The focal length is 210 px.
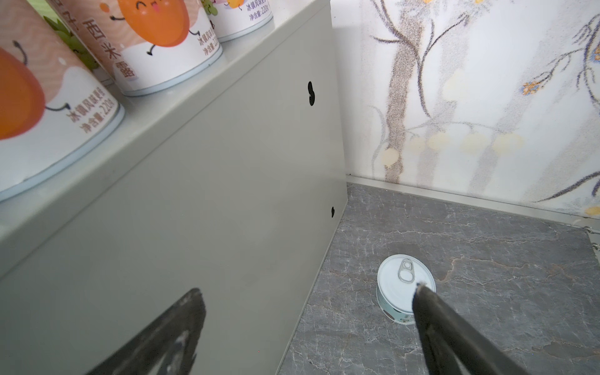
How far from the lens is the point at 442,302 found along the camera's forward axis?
0.264 ft

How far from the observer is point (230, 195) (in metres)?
0.156

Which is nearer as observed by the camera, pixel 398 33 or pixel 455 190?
pixel 398 33

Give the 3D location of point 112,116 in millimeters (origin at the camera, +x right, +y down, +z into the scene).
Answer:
(-97, -29, 105)

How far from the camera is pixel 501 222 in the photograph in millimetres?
384

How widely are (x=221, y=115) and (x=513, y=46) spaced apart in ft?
1.239

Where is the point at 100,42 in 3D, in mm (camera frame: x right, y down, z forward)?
(-109, -67, 110)

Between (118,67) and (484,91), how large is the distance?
43.5 centimetres

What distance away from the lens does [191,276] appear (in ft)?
0.456

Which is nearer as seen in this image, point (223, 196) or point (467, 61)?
point (223, 196)

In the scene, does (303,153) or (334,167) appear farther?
(334,167)

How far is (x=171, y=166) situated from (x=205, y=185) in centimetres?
2.5

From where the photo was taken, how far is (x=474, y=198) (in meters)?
0.434

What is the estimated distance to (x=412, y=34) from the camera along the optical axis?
0.313 meters

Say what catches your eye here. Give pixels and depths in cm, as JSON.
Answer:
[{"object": "grey-beige counter", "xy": [195, 194], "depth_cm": 12.9}, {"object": "flat pale blue can", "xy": [399, 279], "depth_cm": 30.3}]

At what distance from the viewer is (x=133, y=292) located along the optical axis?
108mm

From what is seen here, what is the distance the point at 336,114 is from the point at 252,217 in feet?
0.646

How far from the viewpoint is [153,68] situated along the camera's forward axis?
0.121m
